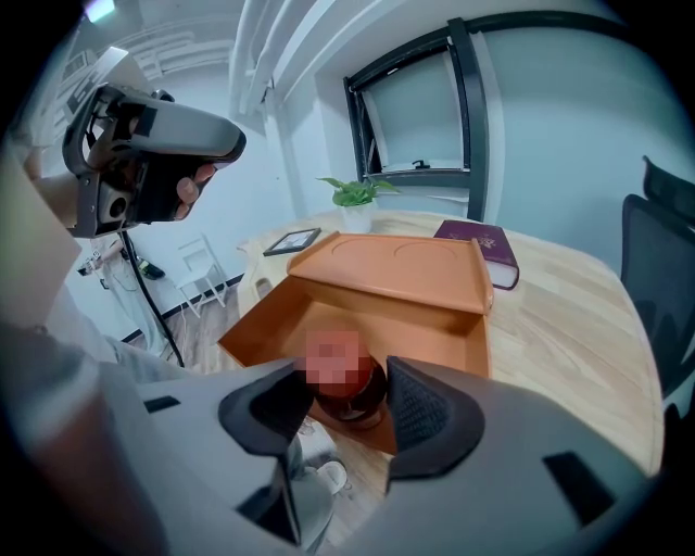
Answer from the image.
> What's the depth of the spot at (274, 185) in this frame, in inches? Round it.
Around 68 in
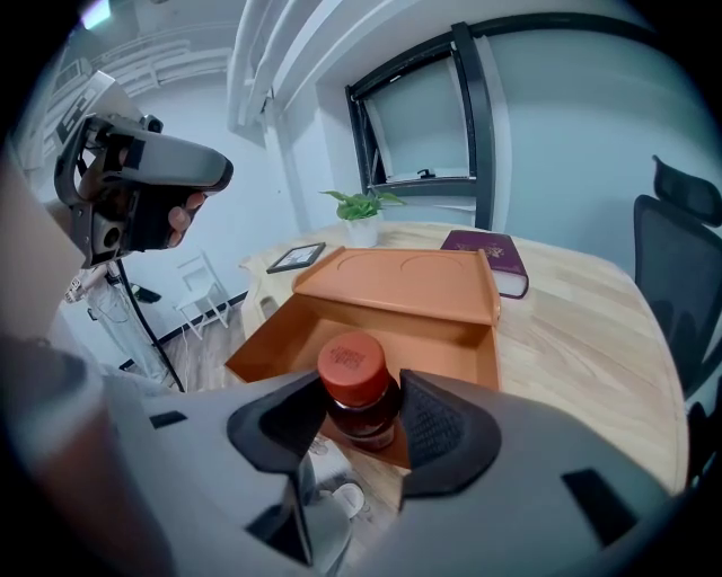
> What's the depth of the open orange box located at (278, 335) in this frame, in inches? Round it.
Around 8 in
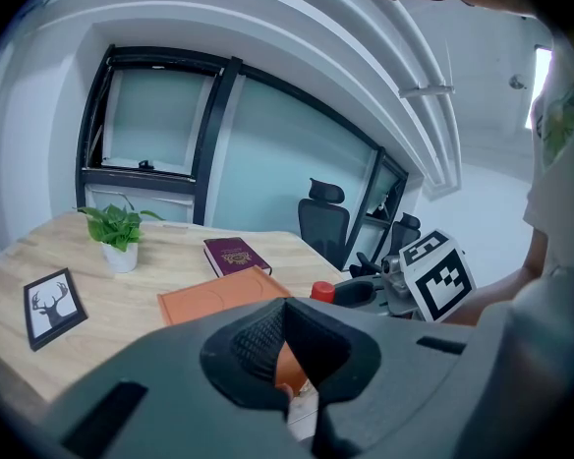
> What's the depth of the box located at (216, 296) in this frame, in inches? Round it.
Around 10 in
